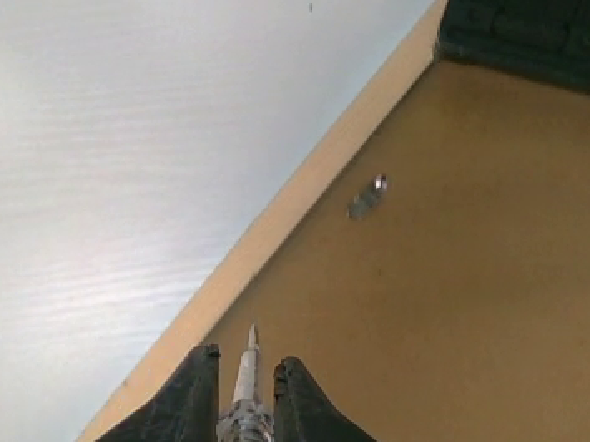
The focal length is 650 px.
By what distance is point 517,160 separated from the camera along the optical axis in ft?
0.92

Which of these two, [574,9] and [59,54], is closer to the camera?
[574,9]

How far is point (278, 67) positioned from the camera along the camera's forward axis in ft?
0.95

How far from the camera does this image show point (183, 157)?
0.939 feet

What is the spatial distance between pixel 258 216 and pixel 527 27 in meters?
0.13

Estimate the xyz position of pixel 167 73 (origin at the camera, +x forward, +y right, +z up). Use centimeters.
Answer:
(28.9, -5.6, 6.4)

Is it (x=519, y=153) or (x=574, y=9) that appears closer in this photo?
(x=574, y=9)

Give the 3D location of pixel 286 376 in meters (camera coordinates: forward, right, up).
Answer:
(0.123, -0.002, -0.030)

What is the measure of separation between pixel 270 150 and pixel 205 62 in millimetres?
48

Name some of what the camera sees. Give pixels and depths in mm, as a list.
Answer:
- backing (521, 354): 275 mm

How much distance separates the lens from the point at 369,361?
273mm

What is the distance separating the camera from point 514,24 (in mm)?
189

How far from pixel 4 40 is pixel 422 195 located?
0.20 metres

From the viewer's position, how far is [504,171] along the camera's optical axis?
0.921 ft

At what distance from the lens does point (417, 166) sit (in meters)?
0.28

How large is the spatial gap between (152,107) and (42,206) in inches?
2.57

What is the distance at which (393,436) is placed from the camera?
271 millimetres
